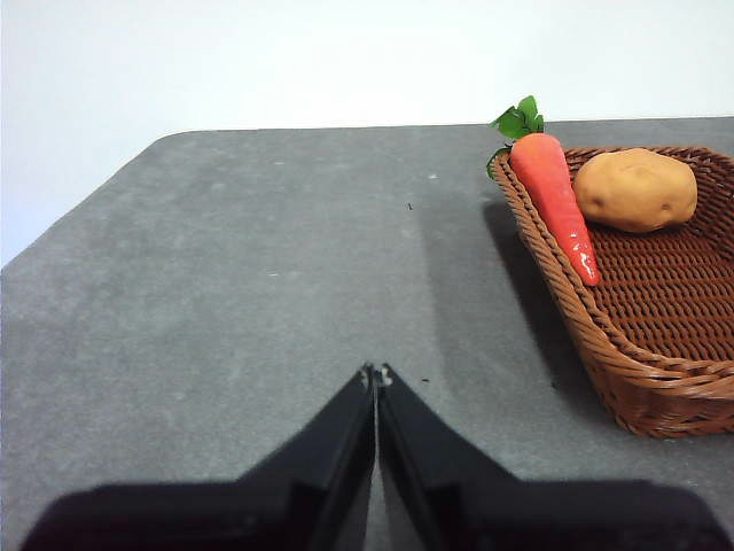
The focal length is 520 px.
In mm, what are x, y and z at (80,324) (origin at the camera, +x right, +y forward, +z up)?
(-203, 360, -33)

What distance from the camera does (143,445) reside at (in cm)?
26.8

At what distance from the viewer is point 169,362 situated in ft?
1.06

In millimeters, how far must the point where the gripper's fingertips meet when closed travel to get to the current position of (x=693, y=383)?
150

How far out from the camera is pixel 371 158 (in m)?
0.64

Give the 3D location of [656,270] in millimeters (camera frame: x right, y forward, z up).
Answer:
(202, 377, 4)

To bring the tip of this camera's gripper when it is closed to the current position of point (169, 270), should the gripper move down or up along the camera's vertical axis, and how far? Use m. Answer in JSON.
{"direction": "up", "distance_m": 0.032}

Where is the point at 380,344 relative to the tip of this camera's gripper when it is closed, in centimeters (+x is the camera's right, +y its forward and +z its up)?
(0.3, 19.9, -1.7)

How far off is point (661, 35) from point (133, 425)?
78.0 centimetres

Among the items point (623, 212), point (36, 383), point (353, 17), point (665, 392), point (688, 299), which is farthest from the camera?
point (353, 17)

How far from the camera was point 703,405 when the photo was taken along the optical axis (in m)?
0.23

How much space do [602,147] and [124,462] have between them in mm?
428

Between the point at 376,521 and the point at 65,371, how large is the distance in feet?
0.70

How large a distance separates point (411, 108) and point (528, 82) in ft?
0.55

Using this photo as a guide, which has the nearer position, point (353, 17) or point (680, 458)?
point (680, 458)

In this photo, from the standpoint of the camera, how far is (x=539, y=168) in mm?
405

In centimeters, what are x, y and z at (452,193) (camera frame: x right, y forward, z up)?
(7.9, 53.8, 8.6)

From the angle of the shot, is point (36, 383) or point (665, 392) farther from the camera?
point (36, 383)

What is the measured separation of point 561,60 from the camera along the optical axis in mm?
725

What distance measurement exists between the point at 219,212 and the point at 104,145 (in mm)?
387

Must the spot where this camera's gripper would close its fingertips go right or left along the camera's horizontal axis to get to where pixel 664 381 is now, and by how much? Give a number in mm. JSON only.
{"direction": "right", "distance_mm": 117}

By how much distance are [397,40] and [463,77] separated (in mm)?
106

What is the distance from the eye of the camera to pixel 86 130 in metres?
0.77

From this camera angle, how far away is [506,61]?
0.72 m

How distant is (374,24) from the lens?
0.70 metres

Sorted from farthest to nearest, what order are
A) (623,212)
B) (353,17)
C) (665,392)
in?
(353,17) > (623,212) > (665,392)

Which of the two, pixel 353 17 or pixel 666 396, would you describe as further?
pixel 353 17
